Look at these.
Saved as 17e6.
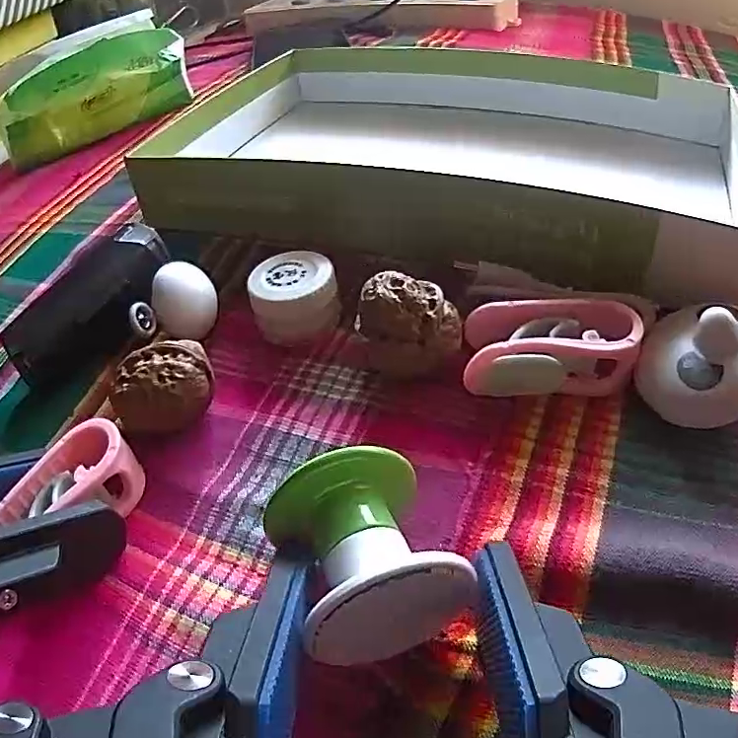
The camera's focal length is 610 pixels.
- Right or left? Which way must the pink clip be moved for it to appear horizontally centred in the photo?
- Left
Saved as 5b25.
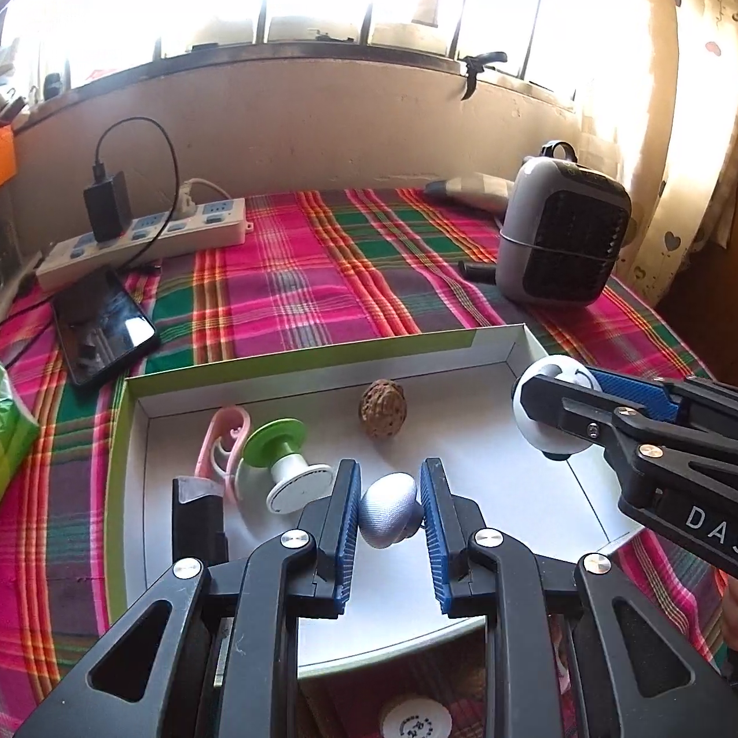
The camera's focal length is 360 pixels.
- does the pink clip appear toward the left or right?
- Left
